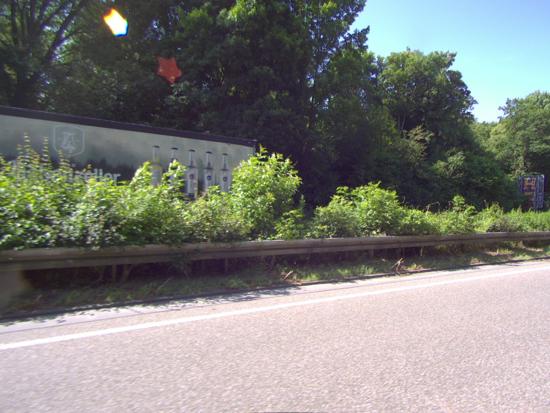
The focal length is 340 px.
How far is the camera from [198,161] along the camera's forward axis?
13.7 metres

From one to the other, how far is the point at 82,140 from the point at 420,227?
11204 millimetres

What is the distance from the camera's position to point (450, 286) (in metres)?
6.52

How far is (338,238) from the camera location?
7805mm

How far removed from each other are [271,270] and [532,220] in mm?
12330

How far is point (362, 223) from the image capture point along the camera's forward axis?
29.4 feet

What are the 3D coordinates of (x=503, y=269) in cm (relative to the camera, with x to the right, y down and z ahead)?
(583, 155, 834)

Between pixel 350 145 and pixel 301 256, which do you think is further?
pixel 350 145

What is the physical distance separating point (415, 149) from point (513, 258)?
26.0 m

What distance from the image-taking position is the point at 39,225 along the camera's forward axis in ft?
17.8

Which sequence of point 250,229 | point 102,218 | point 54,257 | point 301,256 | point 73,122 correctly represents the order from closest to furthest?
1. point 54,257
2. point 102,218
3. point 250,229
4. point 301,256
5. point 73,122

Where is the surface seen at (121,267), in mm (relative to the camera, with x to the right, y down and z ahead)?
(-2569, 988, 5787)

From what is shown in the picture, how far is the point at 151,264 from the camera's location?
682 centimetres

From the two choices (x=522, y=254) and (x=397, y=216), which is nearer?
(x=397, y=216)

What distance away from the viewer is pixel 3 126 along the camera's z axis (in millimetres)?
10861

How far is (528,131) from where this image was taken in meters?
46.1

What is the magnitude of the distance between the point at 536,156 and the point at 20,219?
6036 centimetres

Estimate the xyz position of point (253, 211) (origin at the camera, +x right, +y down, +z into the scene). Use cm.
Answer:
(-48, 10, 763)

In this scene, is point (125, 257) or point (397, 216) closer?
point (125, 257)

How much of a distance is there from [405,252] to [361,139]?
70.0 ft

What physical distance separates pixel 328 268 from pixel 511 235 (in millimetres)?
8318

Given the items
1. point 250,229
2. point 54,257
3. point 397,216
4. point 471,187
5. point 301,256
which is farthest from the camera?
point 471,187

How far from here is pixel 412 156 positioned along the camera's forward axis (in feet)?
112
